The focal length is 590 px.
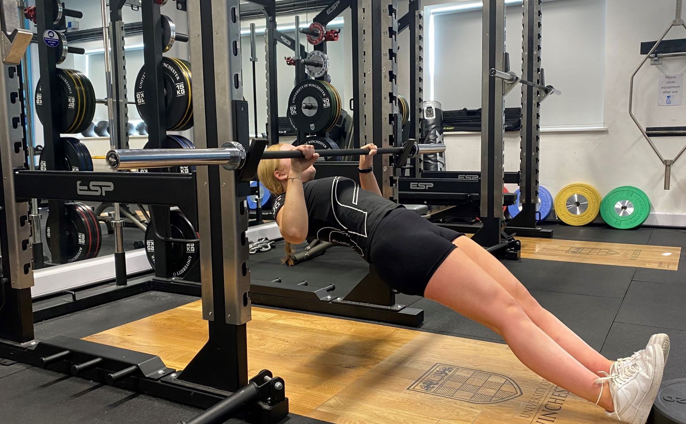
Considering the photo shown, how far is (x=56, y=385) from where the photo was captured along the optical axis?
217 centimetres

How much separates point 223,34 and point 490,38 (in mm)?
3050

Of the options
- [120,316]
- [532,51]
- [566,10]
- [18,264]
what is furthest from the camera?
[566,10]

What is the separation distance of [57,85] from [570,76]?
5.20 metres

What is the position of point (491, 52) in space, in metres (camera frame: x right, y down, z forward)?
(1.11, -1.19, 4.38)

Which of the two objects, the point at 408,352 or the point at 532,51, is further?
the point at 532,51

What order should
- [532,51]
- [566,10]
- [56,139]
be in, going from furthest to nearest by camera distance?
[566,10]
[532,51]
[56,139]

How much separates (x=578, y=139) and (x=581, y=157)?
20 cm

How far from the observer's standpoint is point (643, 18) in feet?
19.6

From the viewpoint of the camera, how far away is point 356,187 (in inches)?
84.7

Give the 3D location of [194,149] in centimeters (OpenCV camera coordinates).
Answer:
(-39, -16, 154)

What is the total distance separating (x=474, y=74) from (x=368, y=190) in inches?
200

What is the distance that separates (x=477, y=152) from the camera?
6.92m

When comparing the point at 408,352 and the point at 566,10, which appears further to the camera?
the point at 566,10

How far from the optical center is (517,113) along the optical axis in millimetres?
6764

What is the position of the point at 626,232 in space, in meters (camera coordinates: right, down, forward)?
(2.85, 0.20, 5.83)

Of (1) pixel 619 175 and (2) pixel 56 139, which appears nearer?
(2) pixel 56 139

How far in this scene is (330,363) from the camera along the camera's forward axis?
2.33 metres

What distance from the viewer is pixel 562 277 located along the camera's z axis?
3801 millimetres

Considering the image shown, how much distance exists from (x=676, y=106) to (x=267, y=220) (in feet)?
14.2

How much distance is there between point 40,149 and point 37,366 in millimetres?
3145

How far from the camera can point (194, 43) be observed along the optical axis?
73.6 inches

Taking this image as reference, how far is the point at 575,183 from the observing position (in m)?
6.35
